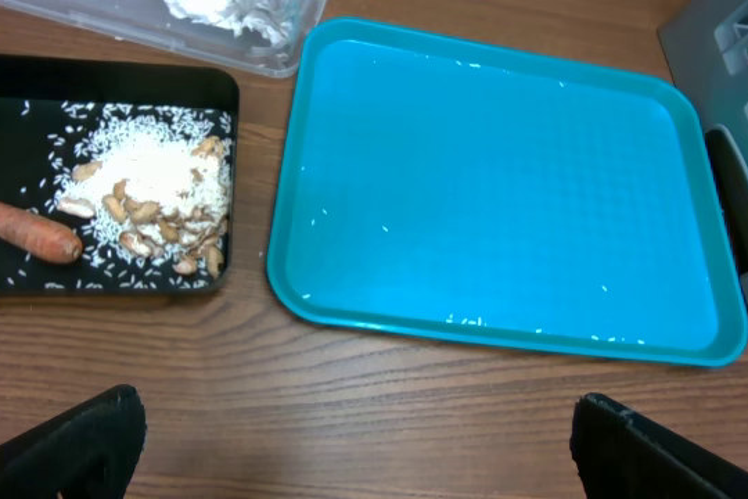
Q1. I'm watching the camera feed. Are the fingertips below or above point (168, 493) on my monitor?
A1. above

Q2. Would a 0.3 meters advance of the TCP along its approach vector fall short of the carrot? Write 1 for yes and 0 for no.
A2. 0

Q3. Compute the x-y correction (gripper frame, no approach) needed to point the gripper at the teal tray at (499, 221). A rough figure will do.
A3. right: 0.12 meters, down: 0.08 meters

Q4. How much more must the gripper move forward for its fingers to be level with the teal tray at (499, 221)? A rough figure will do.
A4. 0.30 meters

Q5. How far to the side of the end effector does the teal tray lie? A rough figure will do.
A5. right: 0.12 meters

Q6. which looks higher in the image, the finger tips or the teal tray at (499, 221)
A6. the teal tray at (499, 221)

